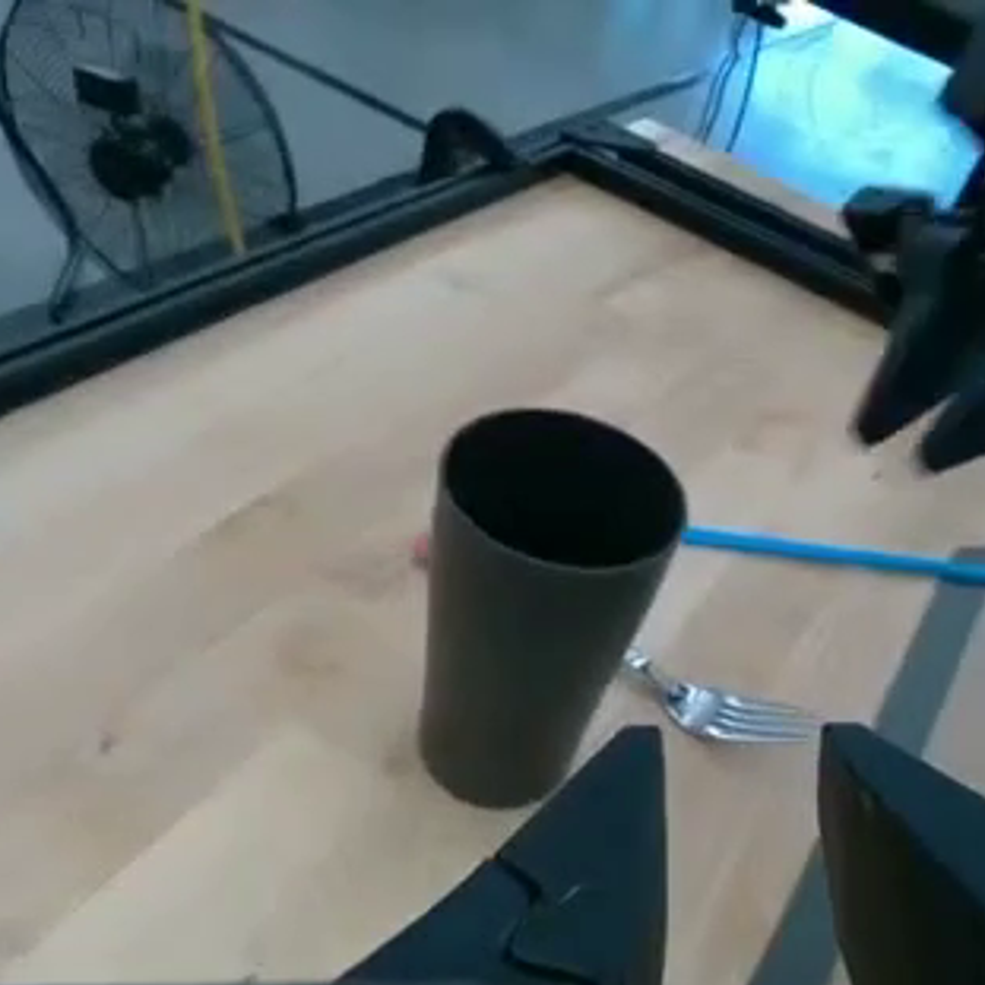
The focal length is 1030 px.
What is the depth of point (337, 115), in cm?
293.5
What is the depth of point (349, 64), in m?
3.23
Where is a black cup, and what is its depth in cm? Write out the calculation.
Position in the image: (562, 502)
Opposite edges: (518, 804), (574, 415)
Apparent span = √((574 - 518)² + (804 - 415)²) = 393 px
True span ≈ 14.1 cm
Distance = focal length · true span / apparent span = 1030 · 14.1 / 393 = 37.0 cm
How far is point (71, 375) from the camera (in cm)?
47.7
